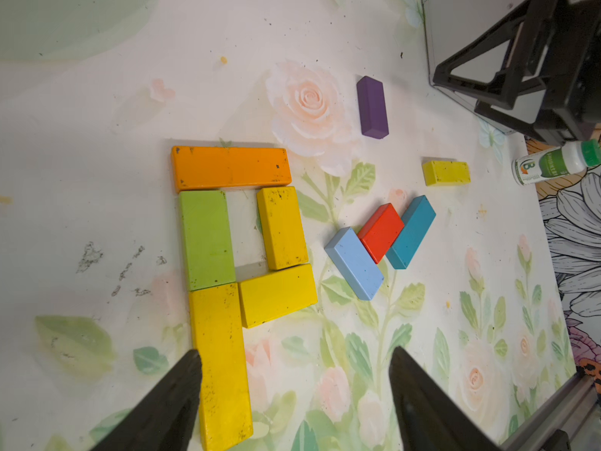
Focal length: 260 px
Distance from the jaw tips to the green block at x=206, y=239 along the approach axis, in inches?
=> 3.3 inches along the approach axis.
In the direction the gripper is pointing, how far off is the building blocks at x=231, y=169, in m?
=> 0.120 meters forward.
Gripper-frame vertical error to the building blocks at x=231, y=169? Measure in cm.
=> The gripper should go 3.4 centimeters up.
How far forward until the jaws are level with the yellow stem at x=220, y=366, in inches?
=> About 1.7 inches, forward only.
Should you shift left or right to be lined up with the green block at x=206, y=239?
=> Going by the photo, left.
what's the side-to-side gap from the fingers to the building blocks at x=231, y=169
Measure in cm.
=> It comes to 4.9 centimeters left.
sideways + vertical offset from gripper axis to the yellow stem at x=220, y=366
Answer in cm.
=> The gripper should go 4.9 centimeters left and 6.1 centimeters down.
